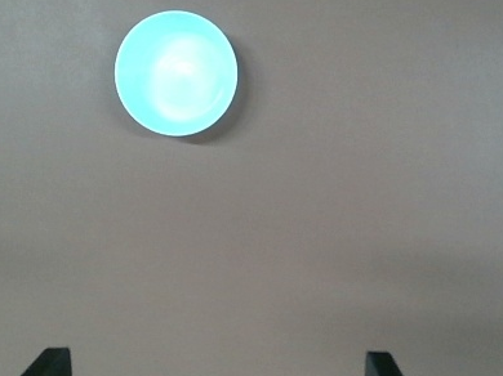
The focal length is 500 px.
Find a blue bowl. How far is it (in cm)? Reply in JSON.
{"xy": [176, 74], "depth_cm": 51.1}
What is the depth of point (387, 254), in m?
0.539
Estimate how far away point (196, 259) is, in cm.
54.8
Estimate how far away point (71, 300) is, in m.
0.558
